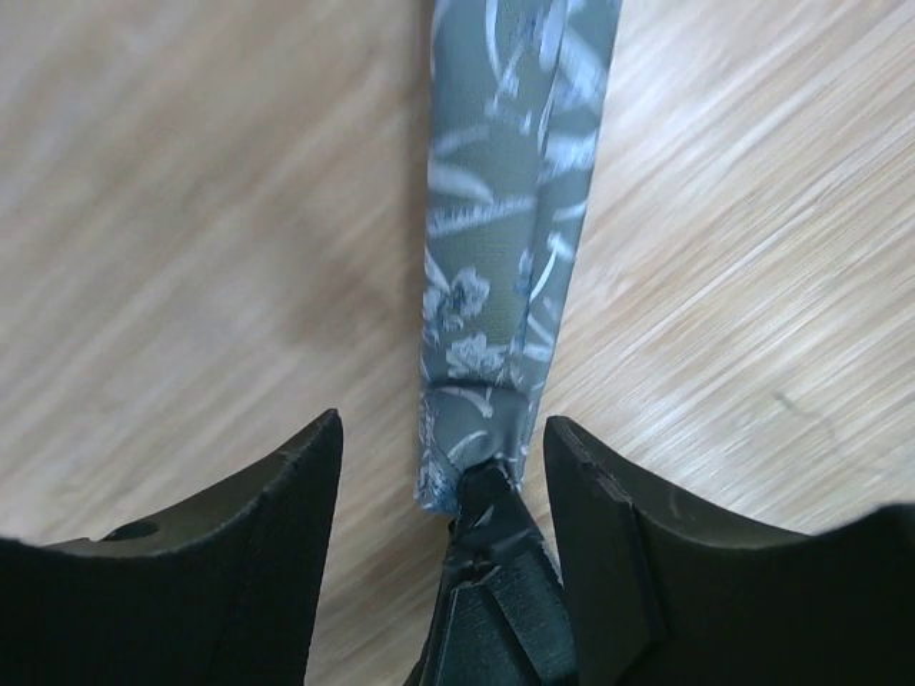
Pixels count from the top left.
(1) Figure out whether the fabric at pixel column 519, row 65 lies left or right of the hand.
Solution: Right
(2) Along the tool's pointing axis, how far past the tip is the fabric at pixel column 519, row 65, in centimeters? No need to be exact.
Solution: 5 centimeters
